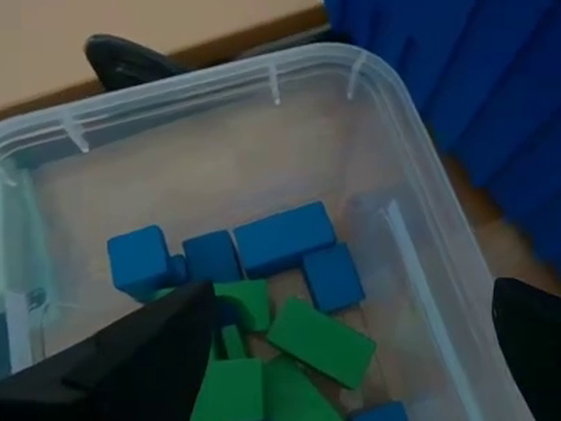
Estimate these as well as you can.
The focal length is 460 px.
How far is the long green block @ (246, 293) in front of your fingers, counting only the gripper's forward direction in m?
0.131 m
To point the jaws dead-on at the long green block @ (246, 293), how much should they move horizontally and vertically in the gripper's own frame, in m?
0.050 m left, then 0.072 m down
